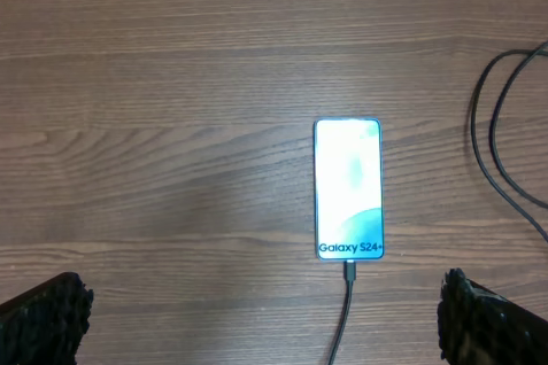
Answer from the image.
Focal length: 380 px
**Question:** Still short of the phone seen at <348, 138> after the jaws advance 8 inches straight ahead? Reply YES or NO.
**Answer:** YES

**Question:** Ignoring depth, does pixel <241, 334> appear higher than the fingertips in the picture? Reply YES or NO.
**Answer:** NO.

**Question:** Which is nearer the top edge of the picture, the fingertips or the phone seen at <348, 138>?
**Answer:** The phone seen at <348, 138> is nearer the top of the picture than the fingertips.

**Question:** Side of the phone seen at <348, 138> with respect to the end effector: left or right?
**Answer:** Right, I think.

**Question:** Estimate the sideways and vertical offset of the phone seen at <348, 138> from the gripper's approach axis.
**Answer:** Move the gripper 3.5 inches to the right and 3.5 inches down.

